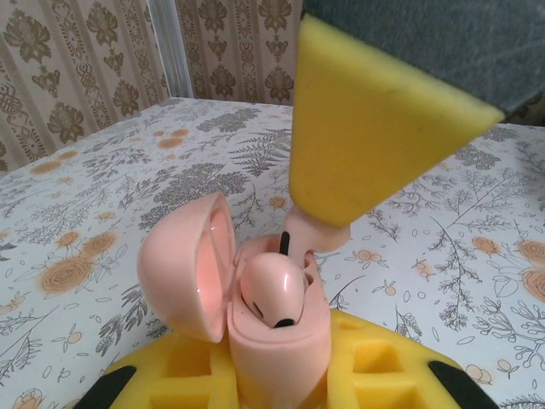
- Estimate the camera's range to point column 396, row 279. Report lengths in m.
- 0.267 m
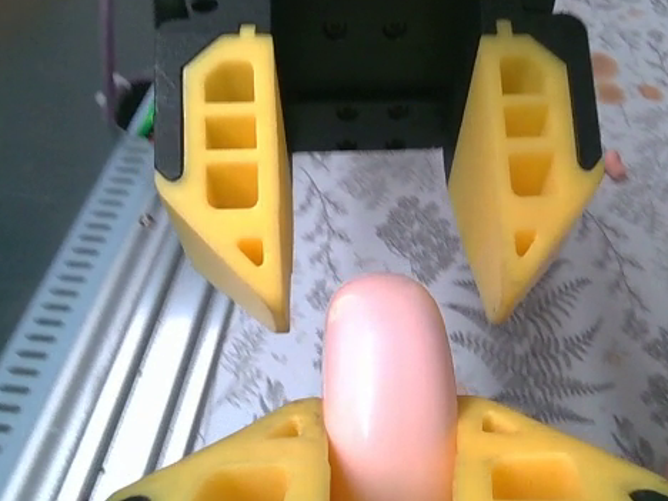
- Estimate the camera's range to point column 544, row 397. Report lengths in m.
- 0.322 m
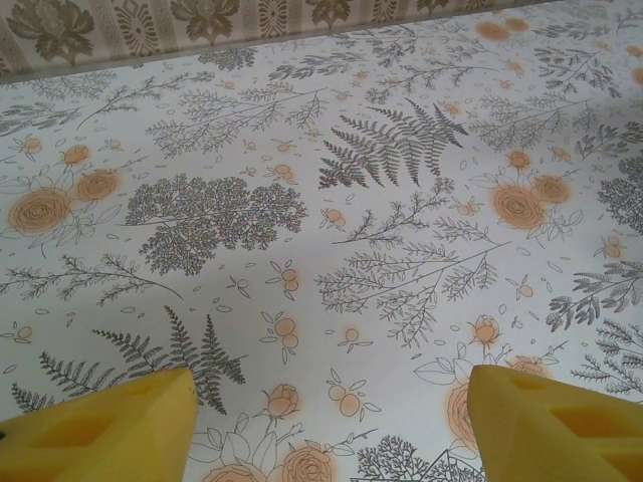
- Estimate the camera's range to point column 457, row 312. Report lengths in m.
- 0.266 m
